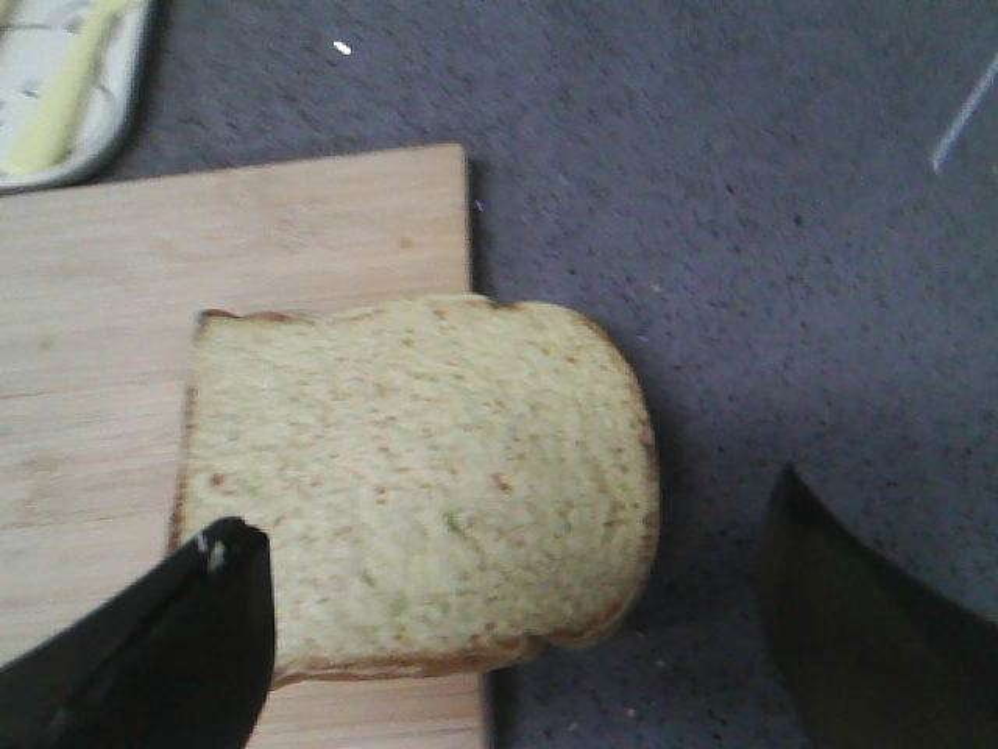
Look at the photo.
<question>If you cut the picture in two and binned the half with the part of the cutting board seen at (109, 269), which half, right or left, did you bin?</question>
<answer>Left.</answer>
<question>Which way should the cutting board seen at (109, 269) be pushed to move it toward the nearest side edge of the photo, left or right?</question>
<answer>Left.</answer>
